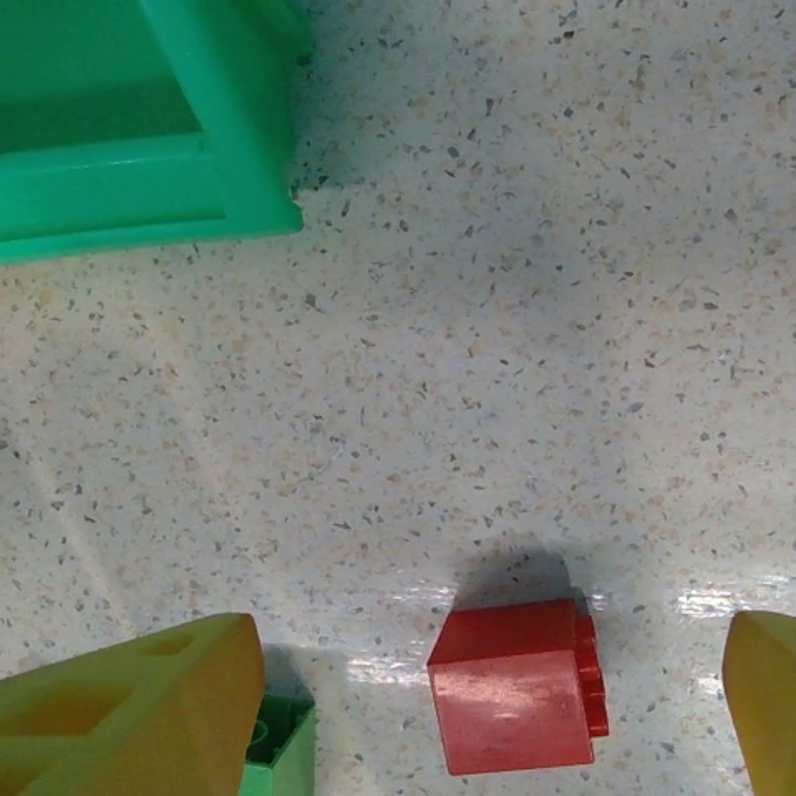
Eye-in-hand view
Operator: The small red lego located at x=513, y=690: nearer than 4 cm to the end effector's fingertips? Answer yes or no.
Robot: No
